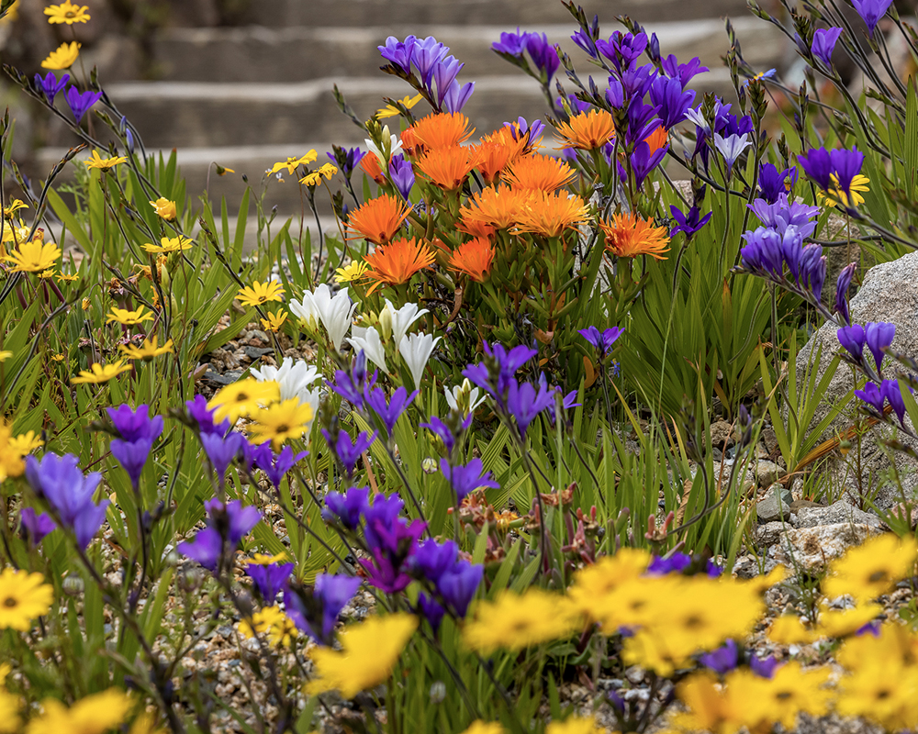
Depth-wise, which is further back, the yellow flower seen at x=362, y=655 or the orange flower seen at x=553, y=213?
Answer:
the orange flower
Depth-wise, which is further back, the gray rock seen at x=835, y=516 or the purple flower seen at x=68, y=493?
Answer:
the gray rock
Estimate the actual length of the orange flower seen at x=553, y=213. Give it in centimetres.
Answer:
roughly 5.3 cm
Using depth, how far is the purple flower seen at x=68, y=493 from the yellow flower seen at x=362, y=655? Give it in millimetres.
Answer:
roughly 191 mm
